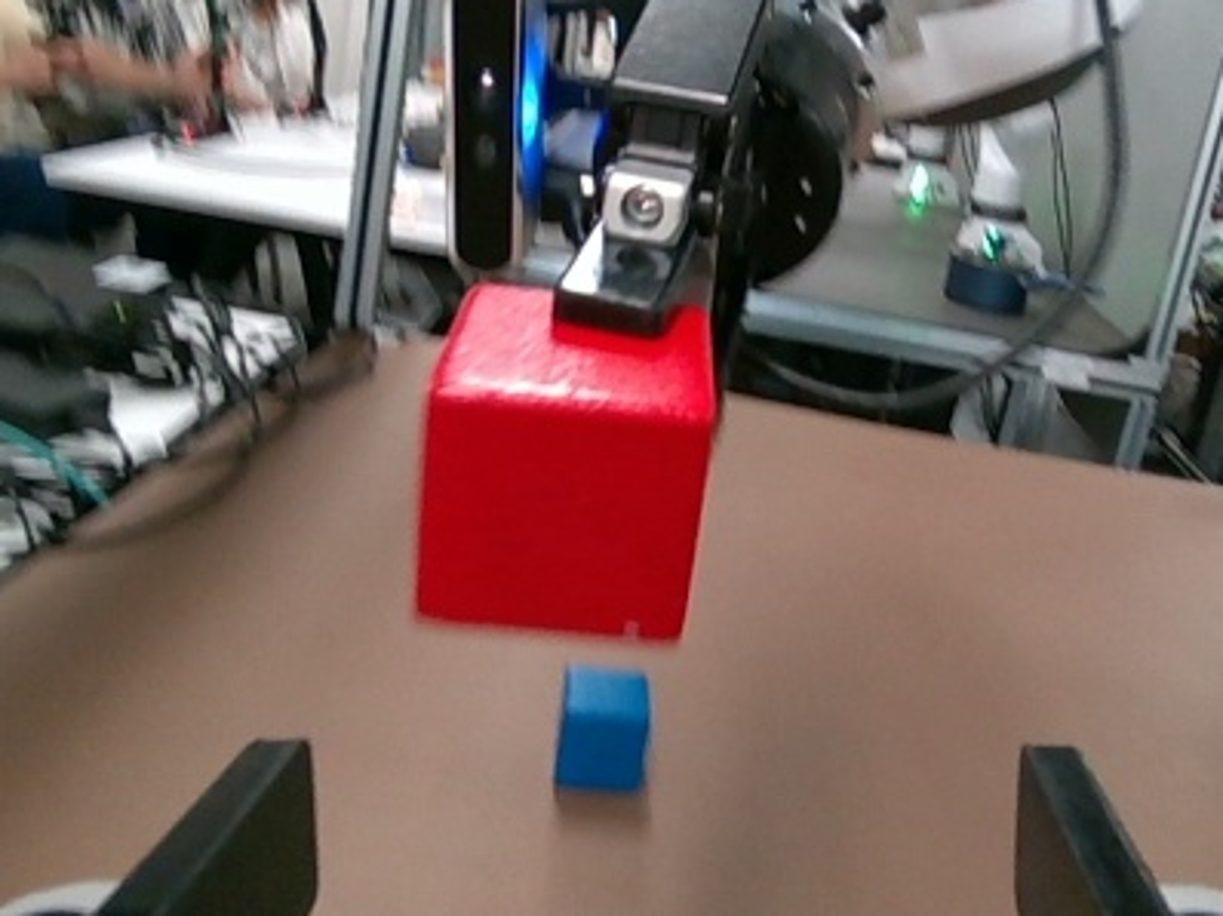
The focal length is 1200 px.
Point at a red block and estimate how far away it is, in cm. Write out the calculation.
Pixel: (570, 434)
Opposite edges: (425, 447), (703, 478)
Size in the image = √((703 − 425)² + (478 − 447)²) = 280 px
Real size ≈ 7.2 cm
Depth = focal length × real size ÷ size in the image = 1200 × 7.2 ÷ 280 = 30.9 cm
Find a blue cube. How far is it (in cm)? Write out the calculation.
Pixel: (603, 702)
Opposite edges: (599, 787), (610, 668)
Size in the image = √((610 − 599)² + (787 − 668)²) = 120 px
Real size ≈ 6.8 cm
Depth = focal length × real size ÷ size in the image = 1200 × 6.8 ÷ 120 = 68.0 cm
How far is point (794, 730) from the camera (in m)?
0.792
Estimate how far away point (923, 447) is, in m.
1.435
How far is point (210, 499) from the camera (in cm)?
95.6
